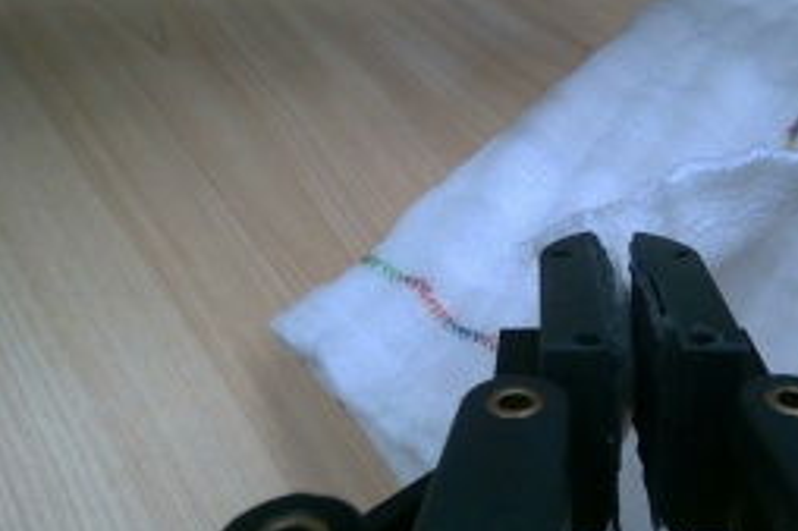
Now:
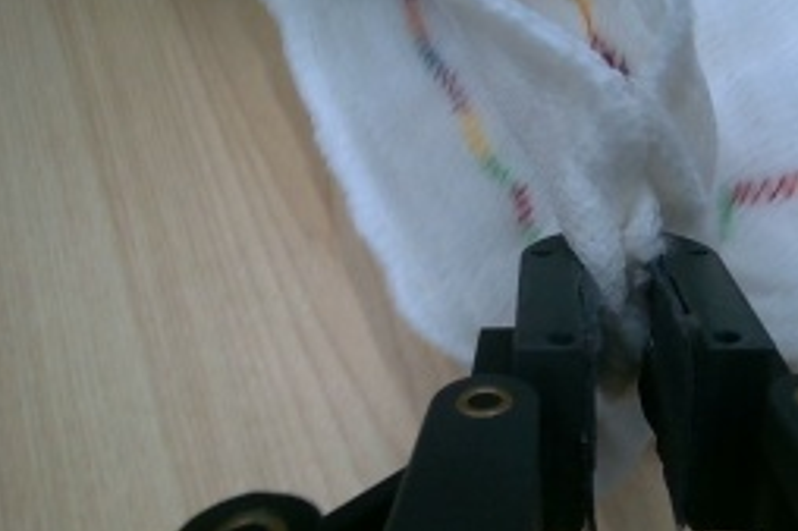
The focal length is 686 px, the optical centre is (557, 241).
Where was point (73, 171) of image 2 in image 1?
[156, 314]
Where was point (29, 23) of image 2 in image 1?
[77, 199]
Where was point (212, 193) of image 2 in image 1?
[280, 316]
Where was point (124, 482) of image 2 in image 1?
out of view
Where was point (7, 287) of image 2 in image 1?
[128, 412]
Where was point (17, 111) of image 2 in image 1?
[90, 272]
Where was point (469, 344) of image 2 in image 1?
hidden
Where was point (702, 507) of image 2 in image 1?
on the gripper
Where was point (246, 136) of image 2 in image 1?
[296, 270]
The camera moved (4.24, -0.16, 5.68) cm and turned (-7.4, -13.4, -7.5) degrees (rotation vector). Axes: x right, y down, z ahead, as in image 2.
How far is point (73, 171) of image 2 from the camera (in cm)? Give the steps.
Match in image 1: (156, 314)
Lens distortion: small
Without the rotation = (156, 314) rotated by (7.4, 13.4, 7.5) degrees = (349, 184)
Disparity in x = 349 - 73 = 276 px
Pixels from centre = 349 - 557 = -208 px
Depth = (focal length · move right - pixels from centre · move ahead) / disparity = (686 · 4.24 - (-208) · 5.68) / 276 = (2908.64 - (-1181.44)) / 276 = 4090.08 / 276 = 14.8 cm
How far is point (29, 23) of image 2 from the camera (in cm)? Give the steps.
Match in image 1: (77, 199)
Lens distortion: small
Without the rotation = (77, 199) rotated by (7.4, 13.4, 7.5) degrees = (292, 72)
Disparity in x = 292 - 29 = 263 px
Pixels from centre = 292 - 557 = -265 px
Depth = (focal length · move right - pixels from centre · move ahead) / disparity = (686 · 4.24 - (-265) · 5.68) / 263 = (2908.64 - (-1505.2)) / 263 = 4413.84 / 263 = 16.8 cm
